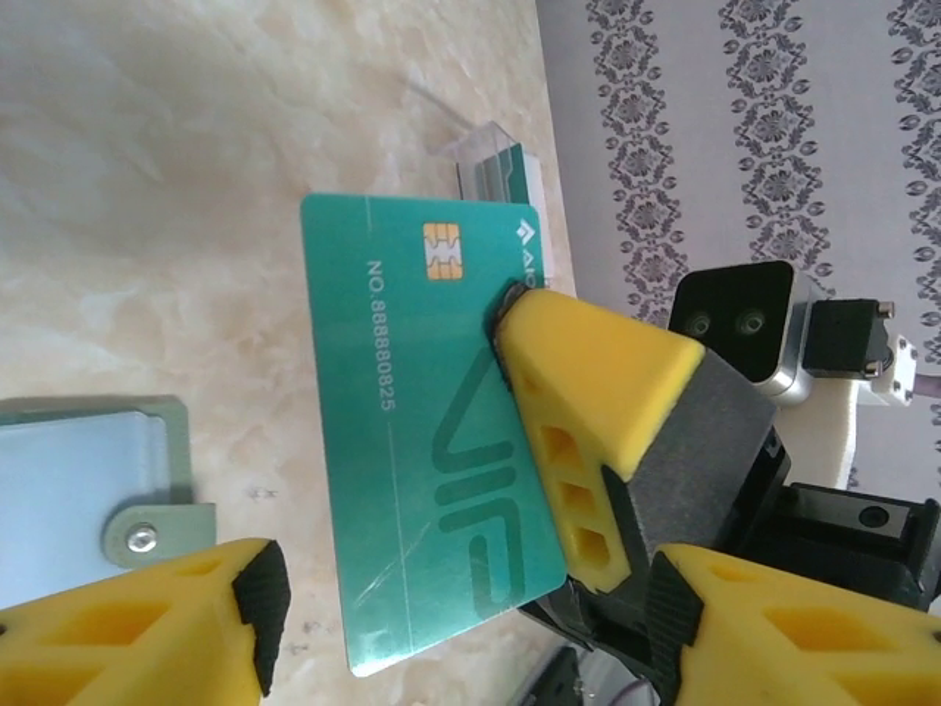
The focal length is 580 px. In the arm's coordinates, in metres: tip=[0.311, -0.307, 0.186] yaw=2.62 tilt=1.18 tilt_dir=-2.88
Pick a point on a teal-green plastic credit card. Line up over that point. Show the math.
Teal-green plastic credit card: pixel (427, 425)
Spot straight below the gripper: (374, 563)
Offset right in the picture ≈ 0.004 m
Offset up in the picture ≈ 0.024 m
Picture right, in the arm's axes = (cos(yaw), sin(yaw)) = (cos(2.62), sin(2.62)) = (-0.867, 0.498)
Picture up, in the arm's axes = (-sin(yaw), cos(yaw)) = (-0.498, -0.867)
Move = offset right · picture right + offset up · picture up = 0.004 · (-0.867, 0.498) + 0.024 · (-0.498, -0.867) = (-0.015, -0.019) m
Goal = tip + move = (0.311, -0.307) + (-0.015, -0.019) = (0.296, -0.326) m
Length of the move = √((-0.015)² + (-0.019)²) = 0.024 m
Lined up before the move (within 0.02 m)? 0.024 ≥ 0.02, so no
